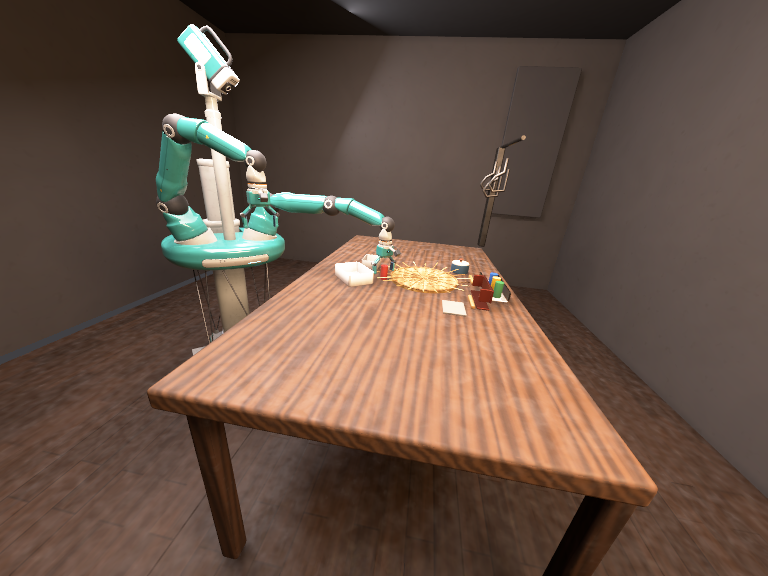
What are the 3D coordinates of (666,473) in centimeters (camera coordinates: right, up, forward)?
(135.5, -88.9, 132.1)

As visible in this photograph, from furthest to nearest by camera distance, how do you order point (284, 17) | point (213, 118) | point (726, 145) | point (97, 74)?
point (284, 17) → point (97, 74) → point (726, 145) → point (213, 118)

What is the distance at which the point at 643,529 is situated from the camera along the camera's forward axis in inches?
42.98

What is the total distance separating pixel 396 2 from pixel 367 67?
0.751 m

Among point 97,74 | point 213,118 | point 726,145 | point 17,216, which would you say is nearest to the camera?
point 213,118

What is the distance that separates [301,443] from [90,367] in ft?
4.858

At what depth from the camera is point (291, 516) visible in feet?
3.432

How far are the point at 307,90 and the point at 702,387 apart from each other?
4281 millimetres

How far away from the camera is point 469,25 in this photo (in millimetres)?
2610

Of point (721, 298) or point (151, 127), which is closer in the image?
point (721, 298)

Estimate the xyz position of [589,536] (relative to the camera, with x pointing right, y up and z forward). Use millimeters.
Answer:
(461, -558, 619)

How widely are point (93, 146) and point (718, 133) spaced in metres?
4.221

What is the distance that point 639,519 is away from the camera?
1.125 meters

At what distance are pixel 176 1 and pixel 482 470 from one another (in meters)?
4.184

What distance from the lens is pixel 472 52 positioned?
2856 millimetres

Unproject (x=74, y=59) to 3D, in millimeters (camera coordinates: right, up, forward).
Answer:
(-2132, 1574, 1899)

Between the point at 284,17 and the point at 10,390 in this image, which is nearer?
the point at 10,390

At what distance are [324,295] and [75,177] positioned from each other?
7.526 ft

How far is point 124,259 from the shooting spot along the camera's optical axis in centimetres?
238.2

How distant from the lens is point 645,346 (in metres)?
1.991

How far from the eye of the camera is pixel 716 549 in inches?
41.21

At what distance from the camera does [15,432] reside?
4.184 ft
